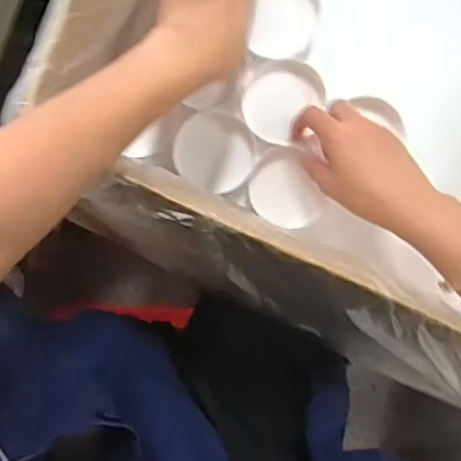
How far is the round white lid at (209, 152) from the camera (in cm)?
55.5
